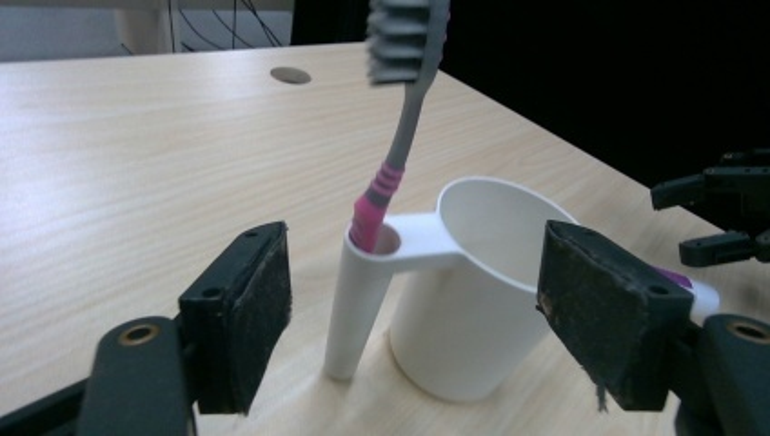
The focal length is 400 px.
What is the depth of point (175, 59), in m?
0.434
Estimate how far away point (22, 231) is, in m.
0.224
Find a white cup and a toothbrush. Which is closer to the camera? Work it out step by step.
White cup: at (469, 326), depth ≈ 16.7 cm
Toothbrush: at (407, 51), depth ≈ 10.1 cm
Comparison: 10.1 < 16.7
Closer: toothbrush
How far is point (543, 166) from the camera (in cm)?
45.6
